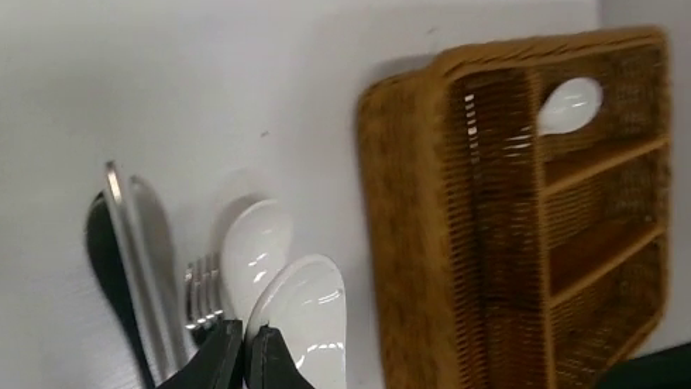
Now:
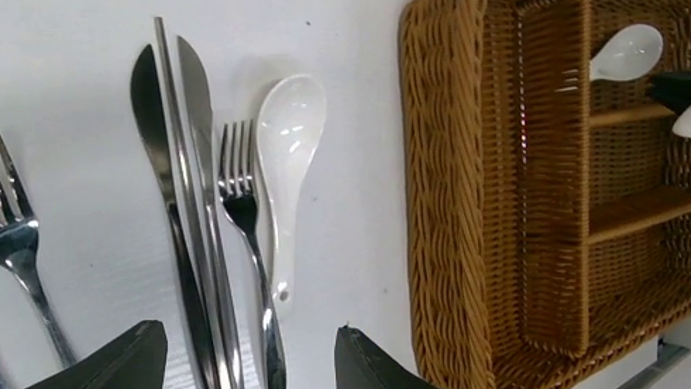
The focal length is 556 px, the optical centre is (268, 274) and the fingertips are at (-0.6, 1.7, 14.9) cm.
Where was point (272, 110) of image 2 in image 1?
[237, 242]
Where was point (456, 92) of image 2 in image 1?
[420, 194]
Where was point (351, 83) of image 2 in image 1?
[311, 183]
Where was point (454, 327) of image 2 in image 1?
out of view
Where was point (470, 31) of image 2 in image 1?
[430, 136]
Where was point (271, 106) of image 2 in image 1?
[236, 238]
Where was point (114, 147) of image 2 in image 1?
[71, 302]
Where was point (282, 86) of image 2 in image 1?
[246, 217]
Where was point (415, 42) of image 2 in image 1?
[373, 138]
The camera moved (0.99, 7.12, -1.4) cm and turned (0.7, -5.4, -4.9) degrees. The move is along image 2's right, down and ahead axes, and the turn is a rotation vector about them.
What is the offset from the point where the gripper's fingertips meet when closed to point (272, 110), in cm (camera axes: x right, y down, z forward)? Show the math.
Same point in image 1: (237, 242)
Lens distortion: small
Without the rotation = (237, 242) rotated by (-0.7, 5.4, 4.9) degrees = (292, 249)
Parallax in y = 249 - 110 = 139 px
Pixels from centre = 249 - 274 = -25 px
Depth = (focal length · move down - pixels from centre · move ahead) / parallax = (556 · 7.12 - (-25) · (-1.4)) / 139 = (3958.72 - 35) / 139 = 3923.72 / 139 = 28.2 cm
Right of the camera = (x - centre x) · depth / focal length = (272 - 268) · 28.2 / 556 = 0.2 cm
Down from the camera = (y - centre y) · depth / focal length = (110 - 274) · 28.2 / 556 = -8.3 cm
From the fingertips = (right, down, depth) - fingertips = (0.2, -8.3, 28.2) - (-0.6, 1.7, 14.9) = (0.8, -10.0, 13.3) cm
Is that point where the fingertips would close? no
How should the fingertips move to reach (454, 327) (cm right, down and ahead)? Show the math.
Same point in image 1: out of view, so can't triangulate
Depth by eye ≈ 35.7 cm
Right of the camera ≈ 12.1 cm
Down from the camera ≈ 3.5 cm
From the fingertips = (right, down, depth) - fingertips = (12.1, 3.5, 35.7) - (-0.6, 1.7, 14.9) = (12.7, 1.8, 20.8) cm
Is that point where the fingertips would close? no
